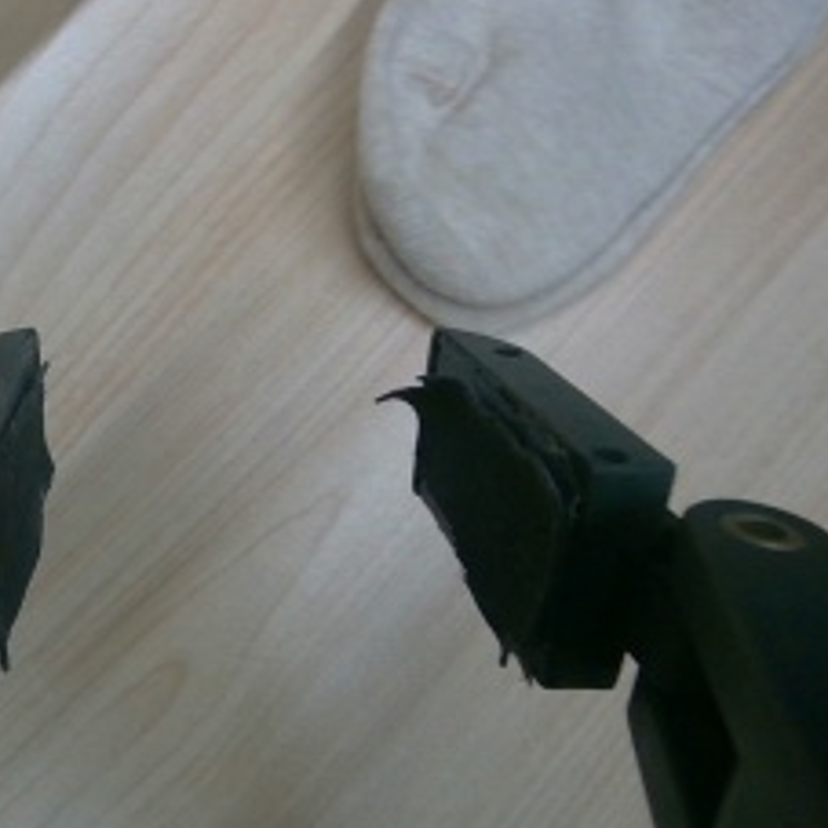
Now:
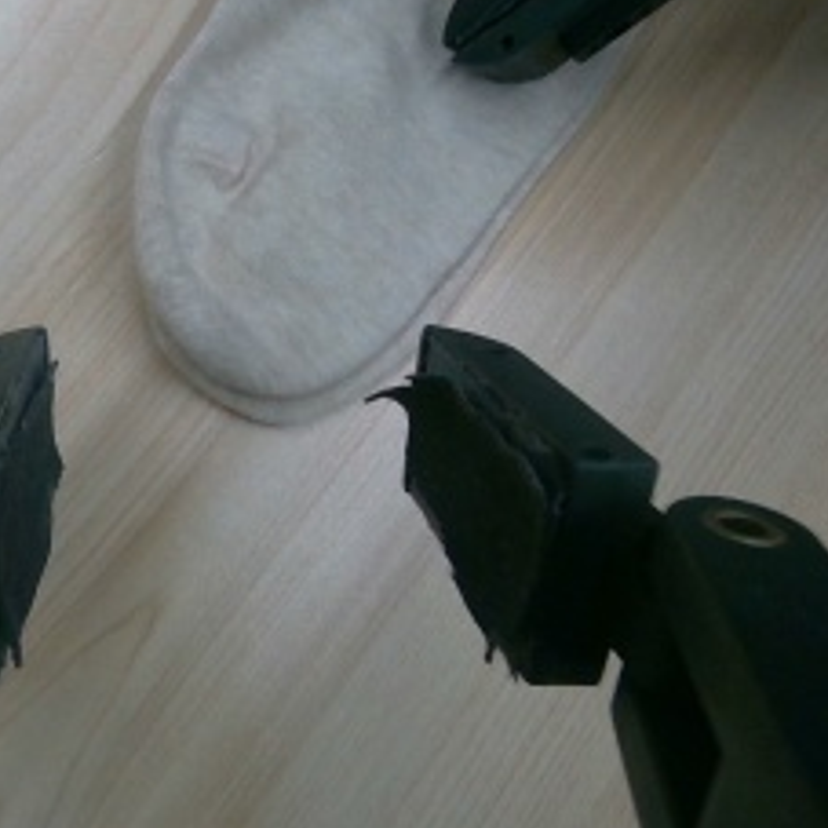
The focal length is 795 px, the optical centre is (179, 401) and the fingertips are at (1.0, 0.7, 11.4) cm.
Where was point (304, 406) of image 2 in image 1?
[497, 319]
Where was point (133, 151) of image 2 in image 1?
[354, 59]
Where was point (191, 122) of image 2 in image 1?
[413, 36]
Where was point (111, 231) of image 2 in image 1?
[322, 139]
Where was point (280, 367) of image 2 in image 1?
[485, 274]
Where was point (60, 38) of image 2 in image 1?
out of view
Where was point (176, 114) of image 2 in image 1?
[401, 27]
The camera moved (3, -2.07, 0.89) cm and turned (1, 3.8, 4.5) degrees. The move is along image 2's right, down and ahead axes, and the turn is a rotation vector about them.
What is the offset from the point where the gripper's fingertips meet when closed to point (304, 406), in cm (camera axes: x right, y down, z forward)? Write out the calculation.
Same point in image 1: (497, 319)
Lens distortion: small
Without the rotation = (497, 319) rotated by (-1, -3.8, -4.5) degrees = (430, 313)
Disparity in x = 430 − 304 = 126 px
Pixels from centre = 430 − 179 = 251 px
Depth = (focal length × move right − pixels from centre × move ahead) / disparity = (795 × 3 − 251 × 0.89) / 126 = (2385 − 223.39) / 126 = 2161.61 / 126 = 17.2 cm
Right of the camera = (x − centre x) × depth / focal length = (304 − 179) × 17.2 / 795 = 2.7 cm
Down from the camera = (y − centre y) × depth / focal length = (406 − 401) × 17.2 / 795 = 0.1 cm
Offset = (right, down, depth) − fingertips = (2.7, 0.1, 17.2) − (1.0, 0.7, 11.4) = (1.7, -0.6, 5.8) cm
Is that point where the fingertips would close? no
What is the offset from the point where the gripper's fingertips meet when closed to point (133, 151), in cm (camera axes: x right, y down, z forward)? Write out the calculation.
Same point in image 1: (354, 59)
Lens distortion: small
Without the rotation = (354, 59) rotated by (-1, -3.8, -4.5) degrees = (272, 69)
Disparity in x = 272 − 133 = 139 px
Pixels from centre = 272 − 179 = 93 px
Depth = (focal length × move right − pixels from centre × move ahead) / disparity = (795 × 3 − 93 × 0.89) / 139 = (2385 − 82.77) / 139 = 2302.23 / 139 = 16.6 cm
Right of the camera = (x − centre x) × depth / focal length = (133 − 179) × 16.6 / 795 = -1.0 cm
Down from the camera = (y − centre y) × depth / focal length = (151 − 401) × 16.6 / 795 = -5.2 cm
Offset = (right, down, depth) − fingertips = (-1.0, -5.2, 16.6) − (1.0, 0.7, 11.4) = (-2.0, -5.9, 5.2) cm
Is that point where the fingertips would close? no
